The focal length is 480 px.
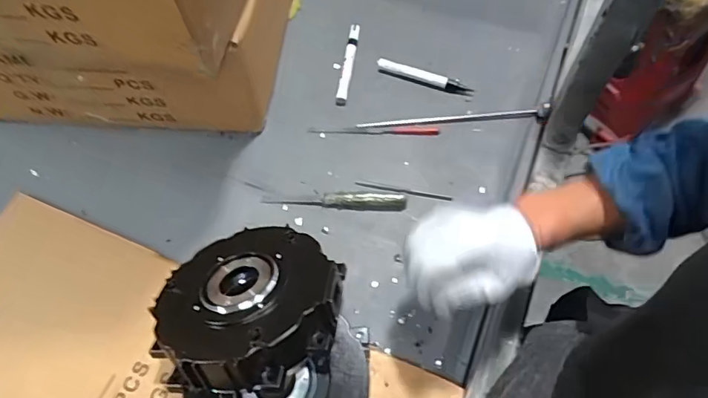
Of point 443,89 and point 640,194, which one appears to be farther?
point 443,89

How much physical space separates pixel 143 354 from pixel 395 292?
0.907ft

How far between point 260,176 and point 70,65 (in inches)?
9.66

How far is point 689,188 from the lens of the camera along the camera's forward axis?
0.372 metres

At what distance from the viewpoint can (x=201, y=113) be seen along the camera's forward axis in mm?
596

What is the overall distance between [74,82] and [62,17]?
0.153 metres

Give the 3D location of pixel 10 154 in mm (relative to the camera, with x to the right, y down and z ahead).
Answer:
(-467, -61, 655)

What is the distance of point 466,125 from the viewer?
25.53 inches

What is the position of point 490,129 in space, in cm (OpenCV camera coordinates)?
(18.3, -9.3, 64.9)

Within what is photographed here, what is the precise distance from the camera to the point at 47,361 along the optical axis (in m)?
0.508

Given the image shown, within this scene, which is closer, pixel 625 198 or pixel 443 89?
pixel 625 198

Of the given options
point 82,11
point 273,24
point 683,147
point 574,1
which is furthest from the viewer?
point 574,1

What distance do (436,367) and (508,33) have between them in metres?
0.507

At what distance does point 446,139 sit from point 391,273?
0.653ft

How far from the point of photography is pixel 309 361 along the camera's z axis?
44.8cm

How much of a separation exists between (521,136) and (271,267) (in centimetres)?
39.2

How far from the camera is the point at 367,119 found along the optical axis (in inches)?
25.65

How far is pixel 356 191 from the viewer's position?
1.962 feet

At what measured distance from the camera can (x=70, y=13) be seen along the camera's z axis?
1.413 feet

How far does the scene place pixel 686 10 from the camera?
1127 millimetres

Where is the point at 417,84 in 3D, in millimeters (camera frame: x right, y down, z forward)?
(89, -162, 680)

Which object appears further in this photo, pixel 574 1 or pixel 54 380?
pixel 574 1

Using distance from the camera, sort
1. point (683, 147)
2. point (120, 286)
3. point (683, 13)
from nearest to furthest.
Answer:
point (683, 147), point (120, 286), point (683, 13)
